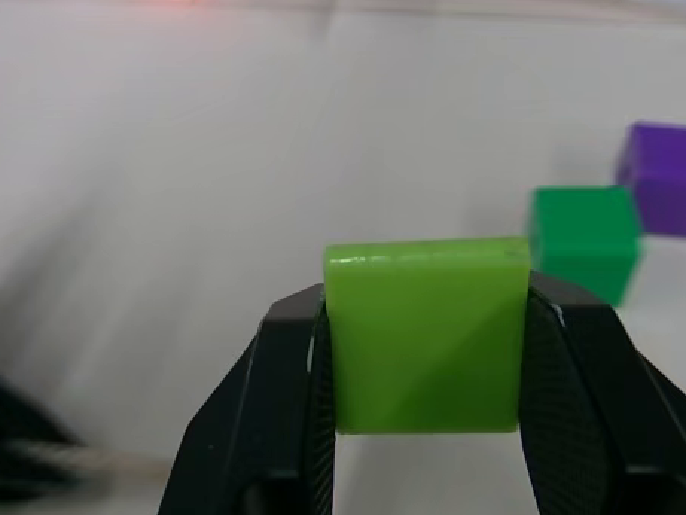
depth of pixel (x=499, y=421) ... 9 cm
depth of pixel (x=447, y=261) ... 8 cm
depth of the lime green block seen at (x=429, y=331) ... 8 cm
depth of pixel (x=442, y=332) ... 8 cm
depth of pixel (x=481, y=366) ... 9 cm
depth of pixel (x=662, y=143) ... 20 cm
